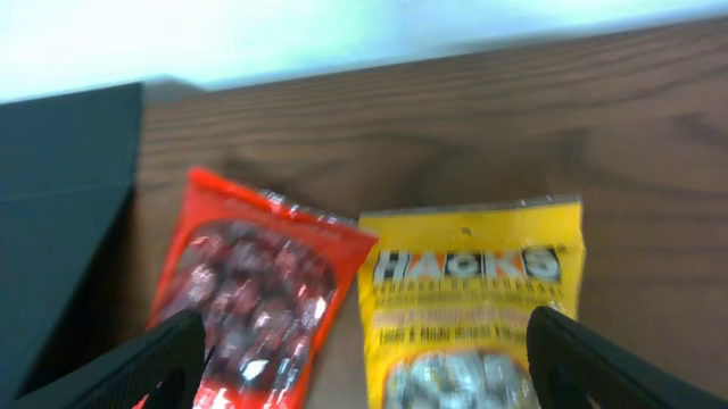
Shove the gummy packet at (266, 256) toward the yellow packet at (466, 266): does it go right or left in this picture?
Right

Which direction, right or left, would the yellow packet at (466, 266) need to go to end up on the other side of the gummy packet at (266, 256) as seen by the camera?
Left

